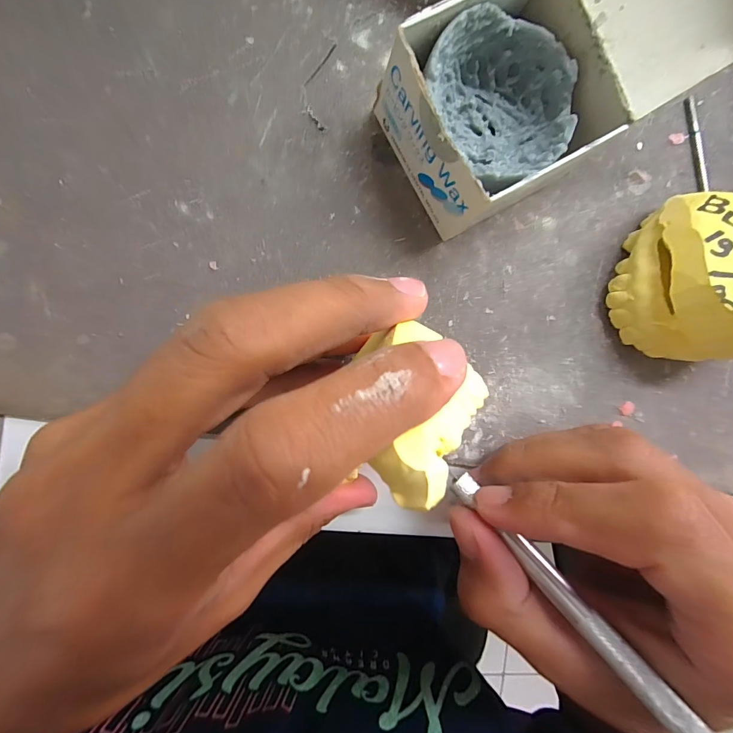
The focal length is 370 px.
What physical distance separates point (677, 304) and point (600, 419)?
0.051 m

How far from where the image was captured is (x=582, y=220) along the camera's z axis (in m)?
0.151

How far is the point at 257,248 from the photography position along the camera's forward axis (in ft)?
0.426

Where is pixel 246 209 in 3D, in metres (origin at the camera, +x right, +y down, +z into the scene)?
(-0.043, -0.056, 0.129)

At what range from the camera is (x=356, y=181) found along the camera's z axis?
136mm

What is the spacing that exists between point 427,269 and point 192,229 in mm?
85

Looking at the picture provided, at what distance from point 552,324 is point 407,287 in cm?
8.7

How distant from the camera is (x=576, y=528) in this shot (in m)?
0.090

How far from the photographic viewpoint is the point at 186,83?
0.124m

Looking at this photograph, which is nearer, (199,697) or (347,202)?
(347,202)

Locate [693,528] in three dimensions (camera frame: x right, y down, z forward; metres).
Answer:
(0.068, 0.034, 0.078)

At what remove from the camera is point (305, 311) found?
0.245ft

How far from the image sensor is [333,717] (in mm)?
201

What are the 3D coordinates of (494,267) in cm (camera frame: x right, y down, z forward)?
(5.0, -3.9, 14.5)

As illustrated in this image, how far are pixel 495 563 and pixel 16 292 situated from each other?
17.0 centimetres

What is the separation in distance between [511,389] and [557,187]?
83 millimetres

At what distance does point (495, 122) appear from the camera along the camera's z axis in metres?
0.131

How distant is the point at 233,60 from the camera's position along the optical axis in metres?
0.127

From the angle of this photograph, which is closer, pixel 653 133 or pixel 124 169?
pixel 124 169

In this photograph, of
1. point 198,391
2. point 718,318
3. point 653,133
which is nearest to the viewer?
point 198,391

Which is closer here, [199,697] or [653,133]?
[653,133]

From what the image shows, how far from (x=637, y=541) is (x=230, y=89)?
0.177 meters

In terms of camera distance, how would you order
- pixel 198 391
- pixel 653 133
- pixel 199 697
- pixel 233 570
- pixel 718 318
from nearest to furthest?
pixel 198 391, pixel 233 570, pixel 718 318, pixel 653 133, pixel 199 697
